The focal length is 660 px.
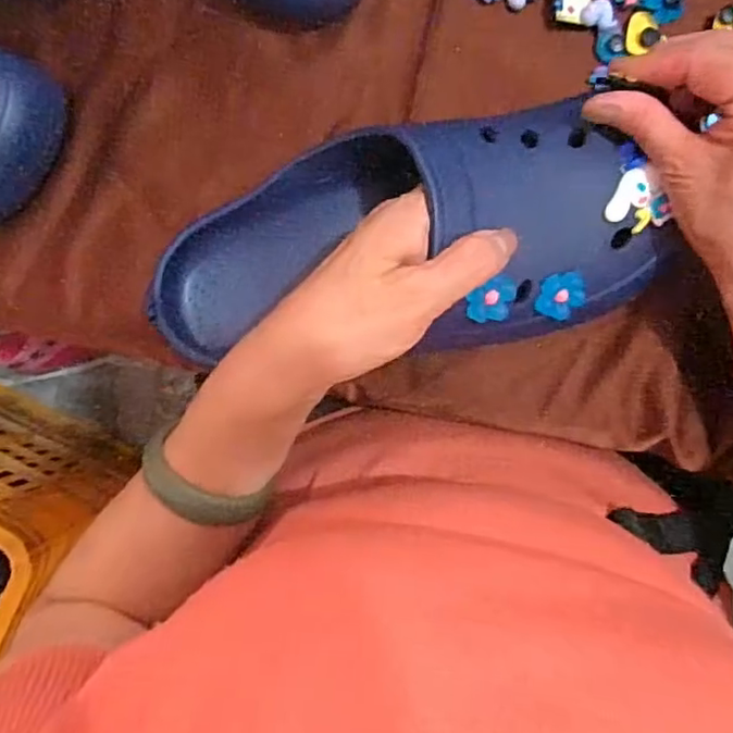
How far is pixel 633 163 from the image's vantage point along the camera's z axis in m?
0.30

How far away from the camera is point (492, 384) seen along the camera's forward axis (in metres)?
0.37

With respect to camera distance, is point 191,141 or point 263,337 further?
point 191,141

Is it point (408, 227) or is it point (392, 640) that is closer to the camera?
point (392, 640)

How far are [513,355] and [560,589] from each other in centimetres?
14.5

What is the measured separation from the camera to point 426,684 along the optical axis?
0.22m

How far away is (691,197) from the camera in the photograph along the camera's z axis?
0.932 ft

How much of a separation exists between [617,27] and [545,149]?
127 mm

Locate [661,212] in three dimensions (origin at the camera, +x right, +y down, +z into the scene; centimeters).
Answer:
(14.1, -7.4, 30.7)

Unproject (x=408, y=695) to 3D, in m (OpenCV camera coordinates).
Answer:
(0.013, 0.101, 0.217)

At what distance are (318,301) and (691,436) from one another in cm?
22.6

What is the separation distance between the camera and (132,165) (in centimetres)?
38.3

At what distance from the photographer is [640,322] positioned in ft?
1.17

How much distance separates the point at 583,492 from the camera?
1.206 feet

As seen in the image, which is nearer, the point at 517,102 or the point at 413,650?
the point at 413,650

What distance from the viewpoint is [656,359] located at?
0.36 m

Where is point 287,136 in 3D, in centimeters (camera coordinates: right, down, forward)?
(-4.6, -13.5, 37.6)

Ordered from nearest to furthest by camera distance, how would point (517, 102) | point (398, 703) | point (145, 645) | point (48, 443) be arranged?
point (398, 703) < point (145, 645) < point (517, 102) < point (48, 443)

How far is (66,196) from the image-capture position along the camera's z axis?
384mm

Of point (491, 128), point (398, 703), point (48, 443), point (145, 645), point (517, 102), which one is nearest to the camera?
point (398, 703)

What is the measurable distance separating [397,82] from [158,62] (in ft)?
0.47

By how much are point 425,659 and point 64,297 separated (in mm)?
283

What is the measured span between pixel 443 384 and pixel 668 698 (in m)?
0.19
